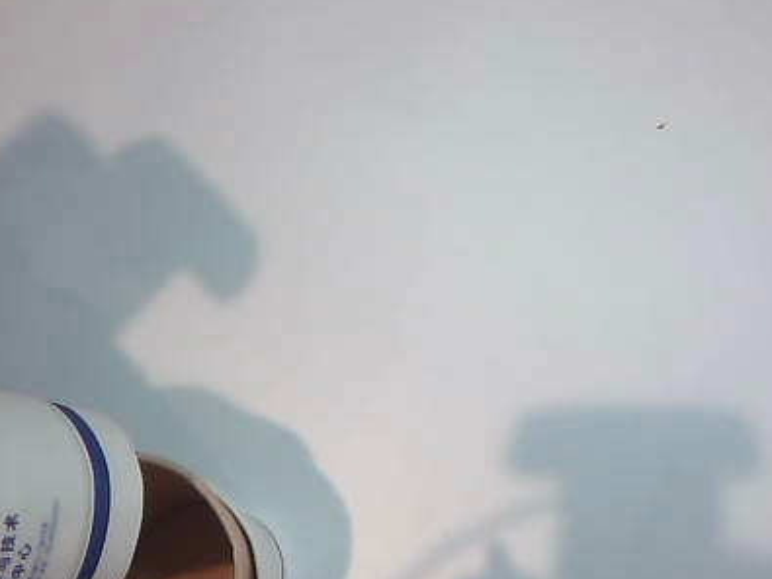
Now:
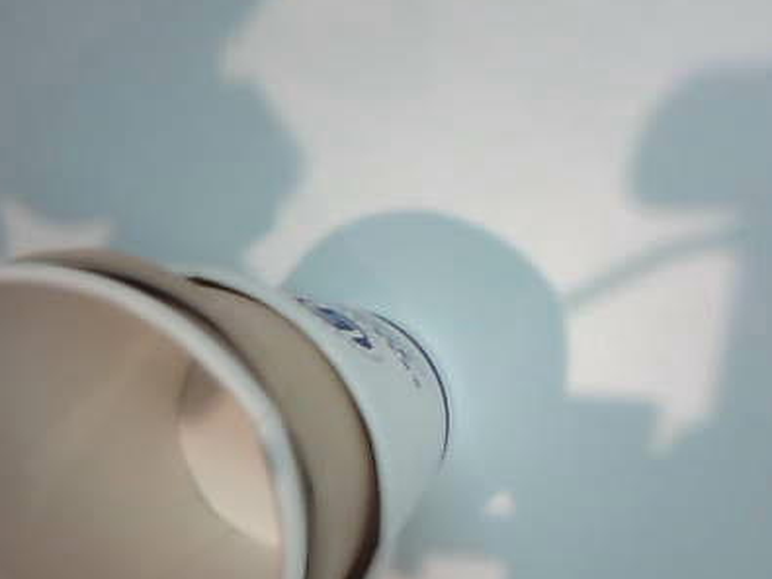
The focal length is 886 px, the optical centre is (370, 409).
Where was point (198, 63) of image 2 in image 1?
[132, 366]
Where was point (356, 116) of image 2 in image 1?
[230, 400]
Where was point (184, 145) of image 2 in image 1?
[118, 413]
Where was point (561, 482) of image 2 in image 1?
out of view
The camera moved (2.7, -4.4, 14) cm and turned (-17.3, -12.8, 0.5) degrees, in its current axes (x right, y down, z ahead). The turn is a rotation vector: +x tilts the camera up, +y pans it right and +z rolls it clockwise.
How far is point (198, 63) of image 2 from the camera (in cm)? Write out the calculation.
In image 1: (132, 366)
Lens distortion: small
Without the rotation = (132, 366) rotated by (17.3, 12.8, -0.5) degrees = (327, 92)
Shift in x = 327 - 198 = 129 px
Pixels from centre = 327 - 370 = -43 px
Depth = (focal length × move right - pixels from centre × move ahead) / shift = (886 × 2.7 - (-43) × 14) / 129 = (2392.2 - (-602)) / 129 = 2994.2 / 129 = 23.2 cm
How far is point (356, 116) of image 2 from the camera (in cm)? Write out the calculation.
In image 1: (230, 400)
Lens distortion: small
Without the rotation = (230, 400) rotated by (17.3, 12.8, -0.5) degrees = (427, 124)
Shift in x = 427 - 356 = 71 px
Pixels from centre = 427 - 370 = 57 px
Depth = (focal length × move right - pixels from centre × move ahead) / shift = (886 × 2.7 - 57 × 14) / 71 = (2392.2 - 798) / 71 = 1594.2 / 71 = 22.5 cm
